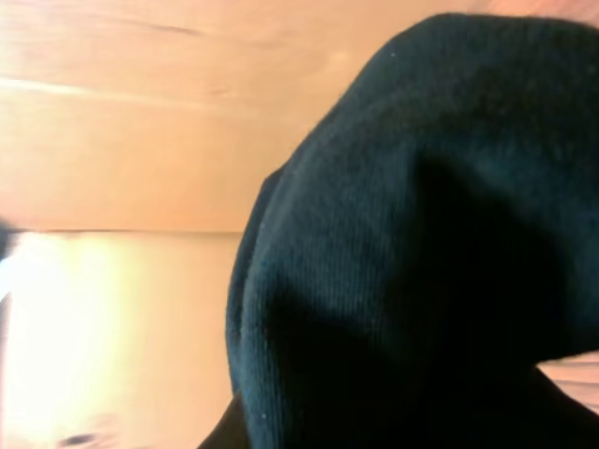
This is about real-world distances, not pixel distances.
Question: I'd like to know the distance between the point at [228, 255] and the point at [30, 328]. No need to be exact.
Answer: 59 centimetres

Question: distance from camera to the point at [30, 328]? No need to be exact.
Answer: 114 centimetres

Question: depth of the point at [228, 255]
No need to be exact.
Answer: 121 centimetres

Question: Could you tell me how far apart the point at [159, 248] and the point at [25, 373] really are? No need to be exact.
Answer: 50 centimetres

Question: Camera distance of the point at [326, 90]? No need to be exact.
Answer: 48 centimetres

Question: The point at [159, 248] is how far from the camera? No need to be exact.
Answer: 118 centimetres

